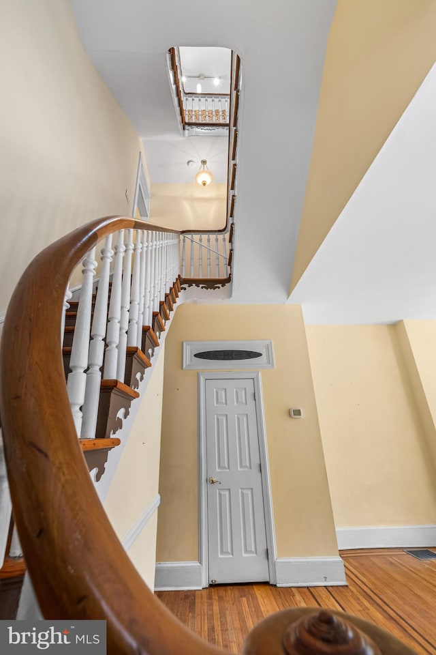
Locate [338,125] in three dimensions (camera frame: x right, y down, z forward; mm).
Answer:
(896, -1496, 2178)

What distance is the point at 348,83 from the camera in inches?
78.5

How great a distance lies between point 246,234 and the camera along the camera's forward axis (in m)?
3.11

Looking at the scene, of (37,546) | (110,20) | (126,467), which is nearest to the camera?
(37,546)

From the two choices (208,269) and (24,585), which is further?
(208,269)

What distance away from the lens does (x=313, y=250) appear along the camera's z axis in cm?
272

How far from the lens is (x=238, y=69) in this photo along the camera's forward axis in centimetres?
238

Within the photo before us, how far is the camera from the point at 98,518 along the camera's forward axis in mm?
335

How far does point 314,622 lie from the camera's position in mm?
249

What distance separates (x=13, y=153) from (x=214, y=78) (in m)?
4.81

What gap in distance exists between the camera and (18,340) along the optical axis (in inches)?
19.0

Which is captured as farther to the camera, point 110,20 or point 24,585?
point 110,20

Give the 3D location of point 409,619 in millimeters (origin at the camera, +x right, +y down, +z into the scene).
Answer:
(1399, 2137, 2152)

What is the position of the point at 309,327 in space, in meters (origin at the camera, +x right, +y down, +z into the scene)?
(1.41, -0.01, 4.54)

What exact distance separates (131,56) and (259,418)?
12.4 feet

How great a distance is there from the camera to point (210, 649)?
0.93ft

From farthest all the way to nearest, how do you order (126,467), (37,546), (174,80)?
(174,80) > (126,467) > (37,546)

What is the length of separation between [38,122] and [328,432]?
436 cm

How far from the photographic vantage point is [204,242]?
4438 millimetres

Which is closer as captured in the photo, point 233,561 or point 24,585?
point 24,585

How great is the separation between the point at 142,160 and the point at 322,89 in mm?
3059

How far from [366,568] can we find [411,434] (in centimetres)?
180

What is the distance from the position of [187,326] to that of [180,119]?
288 cm
